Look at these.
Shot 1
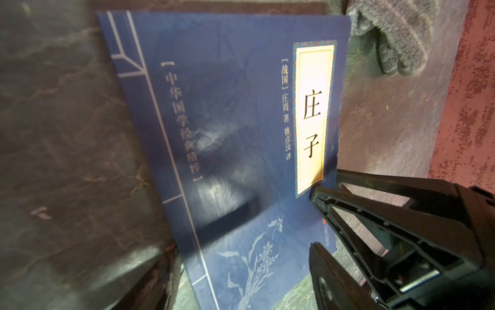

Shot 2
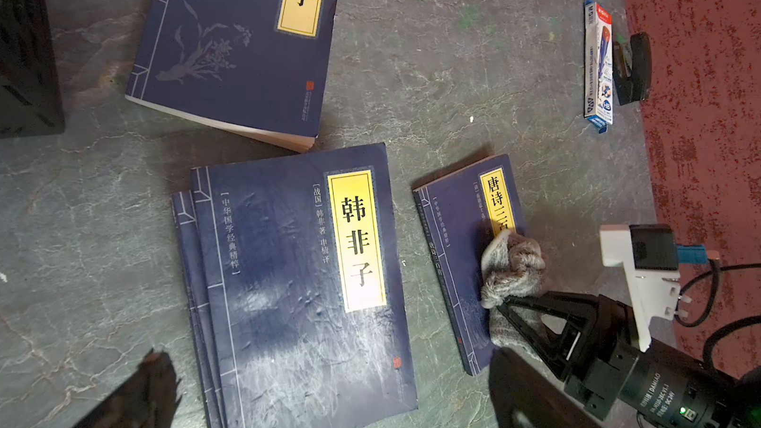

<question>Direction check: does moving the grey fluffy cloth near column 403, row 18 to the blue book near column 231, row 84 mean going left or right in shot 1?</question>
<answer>Left</answer>
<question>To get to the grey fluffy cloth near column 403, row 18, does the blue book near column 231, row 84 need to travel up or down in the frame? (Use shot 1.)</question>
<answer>Up</answer>
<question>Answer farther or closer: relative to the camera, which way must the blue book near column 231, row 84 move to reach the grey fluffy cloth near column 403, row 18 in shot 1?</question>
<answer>Farther</answer>
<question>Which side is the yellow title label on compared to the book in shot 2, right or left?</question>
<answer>Right</answer>
